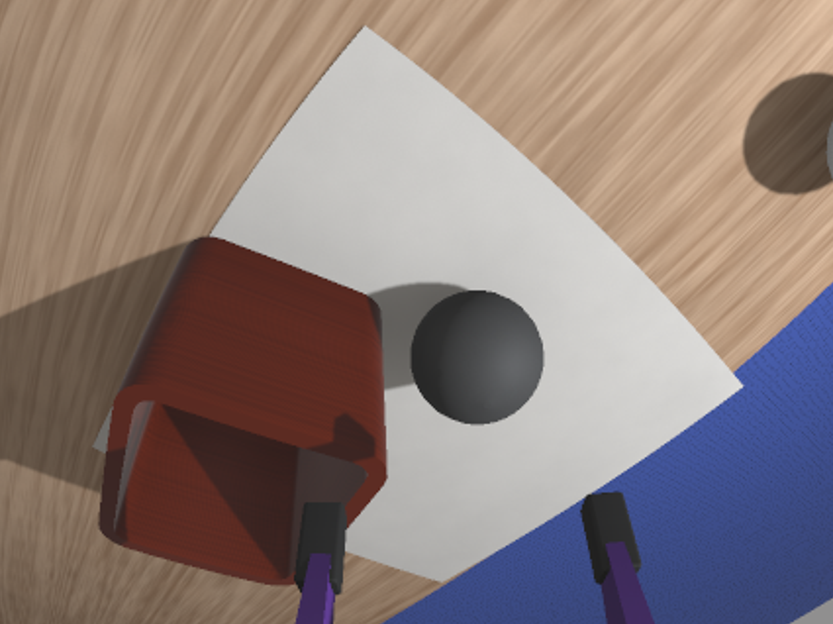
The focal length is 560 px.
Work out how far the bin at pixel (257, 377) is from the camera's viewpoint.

about 17.7 centimetres

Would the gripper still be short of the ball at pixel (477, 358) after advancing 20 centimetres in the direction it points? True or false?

false

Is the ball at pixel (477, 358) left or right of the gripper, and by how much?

1.1 centimetres right

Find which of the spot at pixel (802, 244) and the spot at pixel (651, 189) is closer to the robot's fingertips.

the spot at pixel (651, 189)

